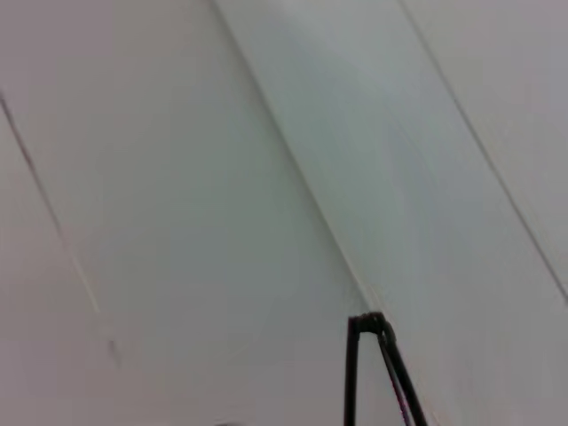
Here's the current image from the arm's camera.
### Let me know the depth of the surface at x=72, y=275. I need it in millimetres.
536 mm.

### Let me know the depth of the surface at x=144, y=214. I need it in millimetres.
533 mm.

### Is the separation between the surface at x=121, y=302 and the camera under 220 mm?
No.

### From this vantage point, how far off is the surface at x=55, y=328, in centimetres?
53.4 cm.

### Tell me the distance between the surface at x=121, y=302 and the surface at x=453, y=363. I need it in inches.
12.5 in.

